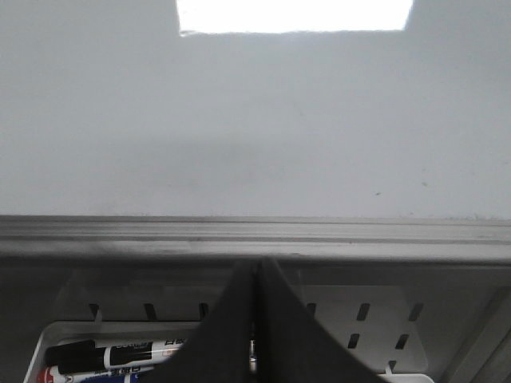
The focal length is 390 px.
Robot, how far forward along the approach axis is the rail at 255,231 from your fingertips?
7.6 centimetres
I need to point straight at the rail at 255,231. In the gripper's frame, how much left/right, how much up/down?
0.1 centimetres to the left and 2.0 centimetres down
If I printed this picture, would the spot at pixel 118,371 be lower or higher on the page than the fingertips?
lower
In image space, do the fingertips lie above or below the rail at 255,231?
below
